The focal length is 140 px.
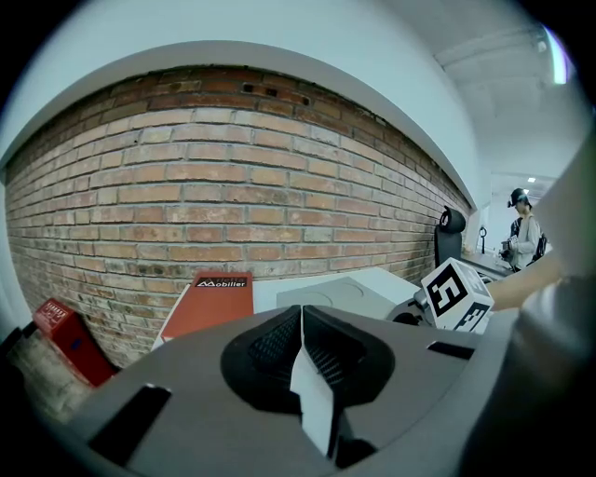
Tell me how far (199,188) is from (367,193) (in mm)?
581

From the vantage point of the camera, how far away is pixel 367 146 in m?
0.475

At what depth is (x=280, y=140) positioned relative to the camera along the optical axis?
369 mm

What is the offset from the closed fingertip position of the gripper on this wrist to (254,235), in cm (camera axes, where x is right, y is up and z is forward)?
(-14.0, 6.1, 29.7)

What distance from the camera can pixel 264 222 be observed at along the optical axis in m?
0.408

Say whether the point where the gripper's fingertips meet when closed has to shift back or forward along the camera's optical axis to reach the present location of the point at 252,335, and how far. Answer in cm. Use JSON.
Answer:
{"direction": "back", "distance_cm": 5.5}

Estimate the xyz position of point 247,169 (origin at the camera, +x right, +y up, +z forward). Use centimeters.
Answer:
(-14.6, 19.4, 35.9)

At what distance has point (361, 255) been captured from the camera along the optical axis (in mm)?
580

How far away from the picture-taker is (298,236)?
45.6cm

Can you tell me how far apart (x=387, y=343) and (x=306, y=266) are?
1.481 feet

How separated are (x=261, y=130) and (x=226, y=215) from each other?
267 millimetres

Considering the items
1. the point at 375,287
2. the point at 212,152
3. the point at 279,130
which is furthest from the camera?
the point at 375,287

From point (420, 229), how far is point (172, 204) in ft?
3.945

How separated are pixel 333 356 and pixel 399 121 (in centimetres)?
76.4

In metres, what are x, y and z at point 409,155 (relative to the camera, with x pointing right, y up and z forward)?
(0.587, 0.443, 0.572)

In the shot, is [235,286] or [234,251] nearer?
[235,286]

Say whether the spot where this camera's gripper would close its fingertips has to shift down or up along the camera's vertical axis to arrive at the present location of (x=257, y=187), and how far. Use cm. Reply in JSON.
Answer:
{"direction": "up", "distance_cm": 19.7}

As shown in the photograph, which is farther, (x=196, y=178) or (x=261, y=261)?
(x=261, y=261)

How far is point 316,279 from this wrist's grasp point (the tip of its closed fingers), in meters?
0.401

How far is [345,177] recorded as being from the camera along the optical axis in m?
0.471

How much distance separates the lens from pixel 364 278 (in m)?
0.518

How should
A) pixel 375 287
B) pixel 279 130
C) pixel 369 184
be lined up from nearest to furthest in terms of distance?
pixel 279 130
pixel 375 287
pixel 369 184

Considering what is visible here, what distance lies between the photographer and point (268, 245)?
43.0 cm

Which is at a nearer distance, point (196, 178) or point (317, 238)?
point (196, 178)

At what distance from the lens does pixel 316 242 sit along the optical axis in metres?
0.486

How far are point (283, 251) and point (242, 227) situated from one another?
0.147m

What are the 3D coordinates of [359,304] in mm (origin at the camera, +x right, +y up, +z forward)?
(136, -149, 284)
